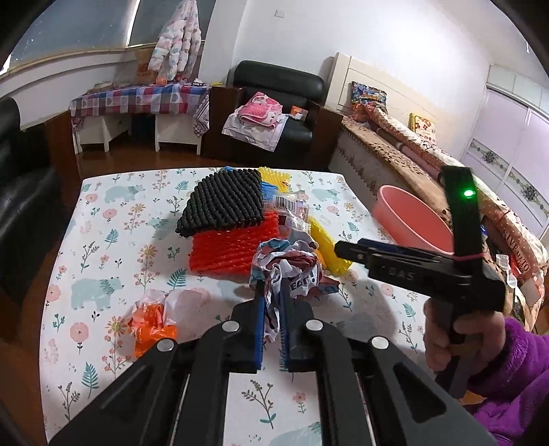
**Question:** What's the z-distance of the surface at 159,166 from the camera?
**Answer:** about 126.6 cm

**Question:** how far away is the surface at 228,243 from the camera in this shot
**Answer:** about 19.8 cm

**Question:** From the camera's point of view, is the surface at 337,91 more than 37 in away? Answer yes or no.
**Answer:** yes

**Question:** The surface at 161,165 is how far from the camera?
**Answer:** about 127.9 cm

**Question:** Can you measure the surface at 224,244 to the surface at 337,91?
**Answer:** about 201.2 cm

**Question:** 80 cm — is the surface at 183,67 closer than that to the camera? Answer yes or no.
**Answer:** no

